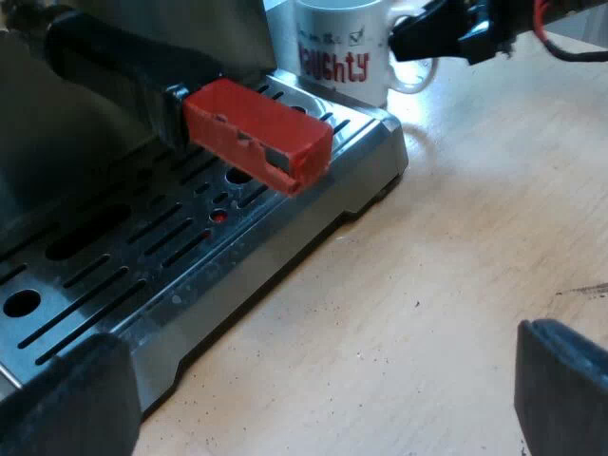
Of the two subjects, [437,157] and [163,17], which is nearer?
[163,17]

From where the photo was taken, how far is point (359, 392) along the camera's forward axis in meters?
0.324

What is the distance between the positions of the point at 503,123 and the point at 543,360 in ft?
1.429

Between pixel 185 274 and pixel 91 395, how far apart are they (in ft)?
0.726

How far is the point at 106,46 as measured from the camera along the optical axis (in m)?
0.201

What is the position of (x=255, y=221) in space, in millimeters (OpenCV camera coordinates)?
(-34, -12, 347)

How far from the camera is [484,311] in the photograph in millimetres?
361

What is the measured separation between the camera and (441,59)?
0.586 meters

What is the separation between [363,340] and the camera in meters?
0.348

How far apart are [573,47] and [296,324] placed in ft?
1.443

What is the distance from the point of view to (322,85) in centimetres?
45.2

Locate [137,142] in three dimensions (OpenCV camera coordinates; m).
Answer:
(-0.121, -0.069, 0.401)

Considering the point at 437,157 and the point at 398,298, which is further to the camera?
the point at 437,157

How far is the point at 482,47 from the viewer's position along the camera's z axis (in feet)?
1.280

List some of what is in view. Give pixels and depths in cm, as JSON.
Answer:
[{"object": "white mug", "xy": [342, 47], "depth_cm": 46.6}]

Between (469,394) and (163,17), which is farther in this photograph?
(163,17)

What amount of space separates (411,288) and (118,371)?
0.284 metres

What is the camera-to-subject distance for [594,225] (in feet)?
1.347
